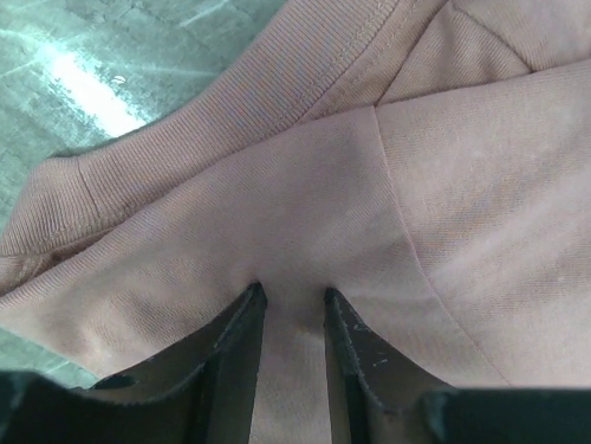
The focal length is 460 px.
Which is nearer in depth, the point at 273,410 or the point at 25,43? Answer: The point at 25,43
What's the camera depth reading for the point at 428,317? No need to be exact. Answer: ~161mm
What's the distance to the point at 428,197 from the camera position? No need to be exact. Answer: ~144mm
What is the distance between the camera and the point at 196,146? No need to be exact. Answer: ~132mm
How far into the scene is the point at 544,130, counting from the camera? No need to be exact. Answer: ~140mm
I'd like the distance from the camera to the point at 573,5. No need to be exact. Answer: ~127mm
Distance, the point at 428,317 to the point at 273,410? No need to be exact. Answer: ~69mm
